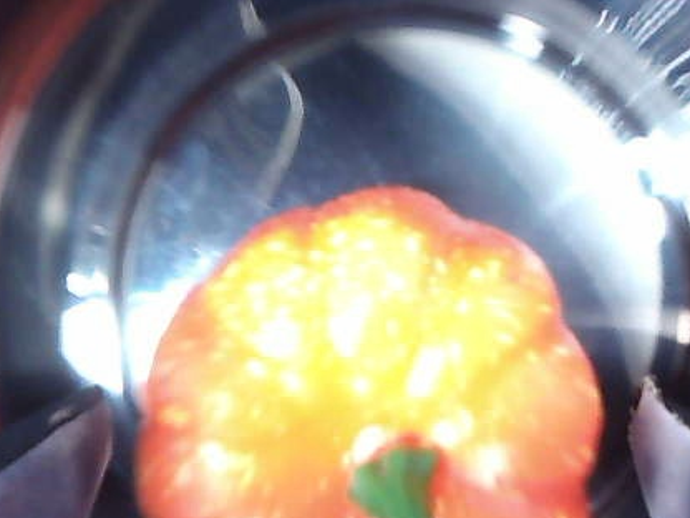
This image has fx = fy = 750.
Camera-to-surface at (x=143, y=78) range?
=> 6.2 in
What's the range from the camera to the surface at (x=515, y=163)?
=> 6.3 in
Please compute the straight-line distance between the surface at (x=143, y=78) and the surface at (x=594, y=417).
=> 4.4 in
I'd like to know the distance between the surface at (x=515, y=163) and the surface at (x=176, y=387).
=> 3.5 in
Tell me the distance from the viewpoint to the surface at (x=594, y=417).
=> 4.1 in
